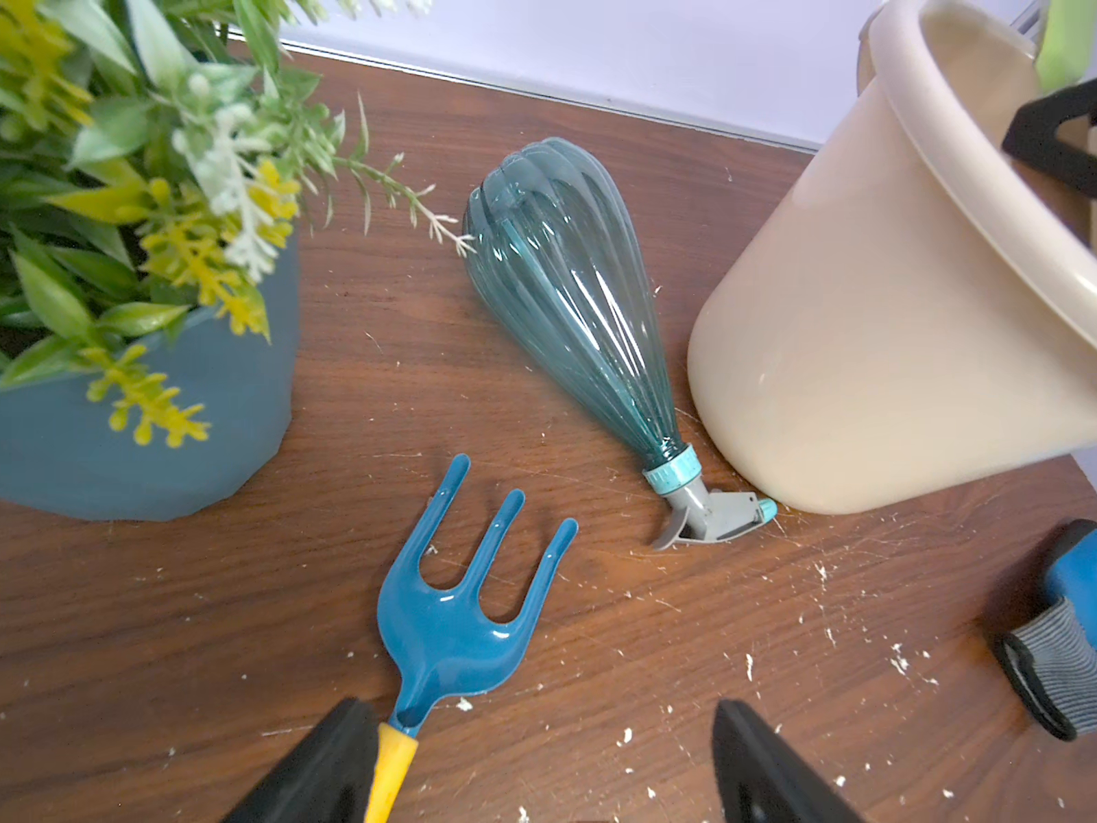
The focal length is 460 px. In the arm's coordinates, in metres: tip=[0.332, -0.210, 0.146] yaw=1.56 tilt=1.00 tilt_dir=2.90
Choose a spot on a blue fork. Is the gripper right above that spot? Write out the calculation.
Blue fork: at (458, 653)
Going straight down, the gripper lands at: (441, 707)
Gap right in the picture ≈ 0.004 m
Gap up in the picture ≈ 0.020 m
Picture right, in the arm's axes = (cos(yaw), sin(yaw)) = (cos(1.56), sin(1.56)) = (0.011, 1.000)
Picture up, in the arm's axes = (-sin(yaw), cos(yaw)) = (-1.000, 0.011)
Move = gap right * picture right + gap up * picture up = 0.004 * (0.011, 1.000) + 0.020 * (-1.000, 0.011) = (-0.020, 0.004) m
New position = tip + move = (0.332, -0.210) + (-0.020, 0.004) = (0.312, -0.206) m
Distance to move = sqrt((-0.020)^2 + 0.004^2) = 0.02040 m
Lined up (within 0.02 m)? 0.02040 >= 0.02, so no
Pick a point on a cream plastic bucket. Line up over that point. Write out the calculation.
Cream plastic bucket: at (919, 344)
Going straight down, the gripper lands at: (441, 707)
Gap right in the picture ≈ 0.153 m
Gap up in the picture ≈ 0.117 m
Picture right, in the arm's axes = (cos(yaw), sin(yaw)) = (cos(1.56), sin(1.56)) = (0.011, 1.000)
Picture up, in the arm's axes = (-sin(yaw), cos(yaw)) = (-1.000, 0.011)
Move = gap right * picture right + gap up * picture up = 0.153 * (0.011, 1.000) + 0.117 * (-1.000, 0.011) = (-0.115, 0.154) m
New position = tip + move = (0.332, -0.210) + (-0.115, 0.154) = (0.217, -0.056) m
Distance to move = sqrt((-0.115)^2 + 0.154^2) = 0.192 m
Lined up to begin with (within 0.02 m)? 0.192 >= 0.02, so no
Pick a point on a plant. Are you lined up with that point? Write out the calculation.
Plant: at (97, 161)
Going straight down, the gripper lands at: (441, 707)
Gap right in the picture ≈ -0.090 m
Gap up in the picture ≈ 0.075 m
Picture right, in the arm's axes = (cos(yaw), sin(yaw)) = (cos(1.56), sin(1.56)) = (0.011, 1.000)
Picture up, in the arm's axes = (-sin(yaw), cos(yaw)) = (-1.000, 0.011)
Move = gap right * picture right + gap up * picture up = -0.090 * (0.011, 1.000) + 0.075 * (-1.000, 0.011) = (-0.076, -0.089) m
New position = tip + move = (0.332, -0.210) + (-0.076, -0.089) = (0.256, -0.299) m
Distance to move = sqrt((-0.076)^2 + (-0.089)^2) = 0.117 m
Lined up (within 0.02 m)? 0.117 >= 0.02, so no
